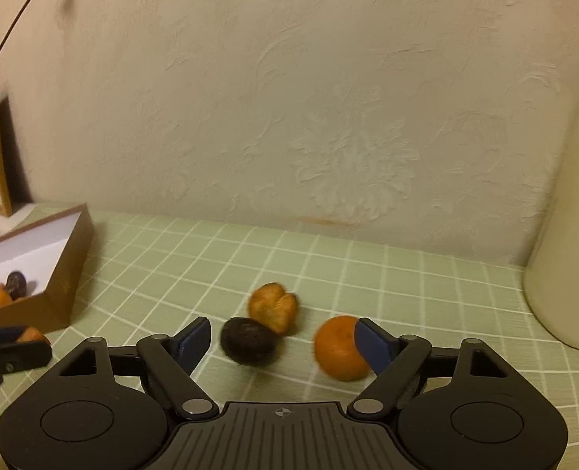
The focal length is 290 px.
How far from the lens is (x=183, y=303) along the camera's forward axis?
0.810 ft

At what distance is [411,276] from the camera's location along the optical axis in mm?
263

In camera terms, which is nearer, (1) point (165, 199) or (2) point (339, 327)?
(2) point (339, 327)

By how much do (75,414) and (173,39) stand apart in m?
0.38

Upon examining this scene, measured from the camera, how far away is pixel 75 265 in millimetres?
273

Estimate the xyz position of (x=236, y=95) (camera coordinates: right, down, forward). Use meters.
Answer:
(-0.058, -0.158, 0.299)

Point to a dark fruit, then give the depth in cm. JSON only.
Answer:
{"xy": [249, 340], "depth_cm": 18.1}

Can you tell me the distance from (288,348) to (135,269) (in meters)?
0.20

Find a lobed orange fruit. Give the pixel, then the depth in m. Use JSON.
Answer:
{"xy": [274, 307], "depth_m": 0.203}

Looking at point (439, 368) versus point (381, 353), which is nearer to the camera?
point (439, 368)

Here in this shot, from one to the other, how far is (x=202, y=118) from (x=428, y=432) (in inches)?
14.18

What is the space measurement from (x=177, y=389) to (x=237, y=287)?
203 millimetres

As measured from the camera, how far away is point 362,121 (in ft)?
0.90

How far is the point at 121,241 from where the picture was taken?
34.4 centimetres

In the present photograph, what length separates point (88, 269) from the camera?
0.29 m

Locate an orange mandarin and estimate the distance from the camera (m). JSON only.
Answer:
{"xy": [341, 347], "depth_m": 0.165}

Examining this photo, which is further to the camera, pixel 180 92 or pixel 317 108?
pixel 180 92

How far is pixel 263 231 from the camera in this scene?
1.110 feet

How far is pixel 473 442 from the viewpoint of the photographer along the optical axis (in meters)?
0.04

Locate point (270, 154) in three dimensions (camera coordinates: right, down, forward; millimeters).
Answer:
(-21, -92, 325)
